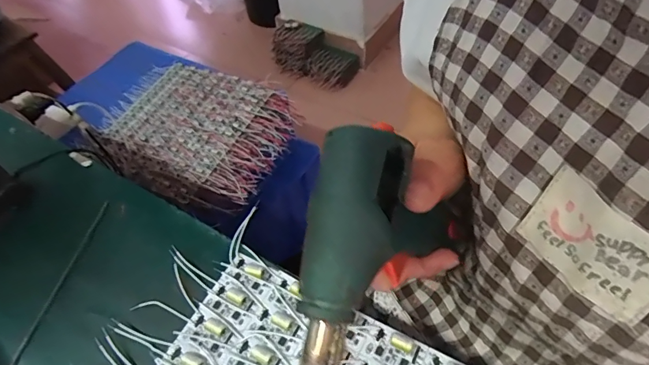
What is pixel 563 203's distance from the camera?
18.5 centimetres

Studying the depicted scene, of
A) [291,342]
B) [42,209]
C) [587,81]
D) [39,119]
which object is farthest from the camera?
[39,119]

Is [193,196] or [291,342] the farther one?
[193,196]

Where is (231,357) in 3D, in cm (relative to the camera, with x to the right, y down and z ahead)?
(-5.5, 10.4, 24.8)

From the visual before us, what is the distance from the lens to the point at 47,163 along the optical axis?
0.347 meters

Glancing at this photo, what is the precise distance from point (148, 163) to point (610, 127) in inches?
27.51

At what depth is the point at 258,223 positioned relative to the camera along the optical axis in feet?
3.015

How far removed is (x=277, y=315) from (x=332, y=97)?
1461 millimetres

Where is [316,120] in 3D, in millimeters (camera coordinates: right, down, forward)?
(-33, -246, 1657)

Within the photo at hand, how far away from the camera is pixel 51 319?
0.274m

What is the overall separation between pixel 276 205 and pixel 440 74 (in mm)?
727

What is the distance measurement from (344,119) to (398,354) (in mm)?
1431

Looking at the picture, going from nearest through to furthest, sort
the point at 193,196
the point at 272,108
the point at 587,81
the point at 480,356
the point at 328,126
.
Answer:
the point at 587,81
the point at 480,356
the point at 193,196
the point at 272,108
the point at 328,126

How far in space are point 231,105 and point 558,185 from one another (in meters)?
0.685

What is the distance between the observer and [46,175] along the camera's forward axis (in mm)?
343

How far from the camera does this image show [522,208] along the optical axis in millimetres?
200

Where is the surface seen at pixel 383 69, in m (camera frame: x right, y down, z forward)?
(0.239, -0.463, 1.705)

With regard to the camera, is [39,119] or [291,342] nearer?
[291,342]

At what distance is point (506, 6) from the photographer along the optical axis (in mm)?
205

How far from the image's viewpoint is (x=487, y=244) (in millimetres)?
222

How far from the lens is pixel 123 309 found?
0.272m

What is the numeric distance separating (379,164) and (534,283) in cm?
9.8

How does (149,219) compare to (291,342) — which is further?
(149,219)
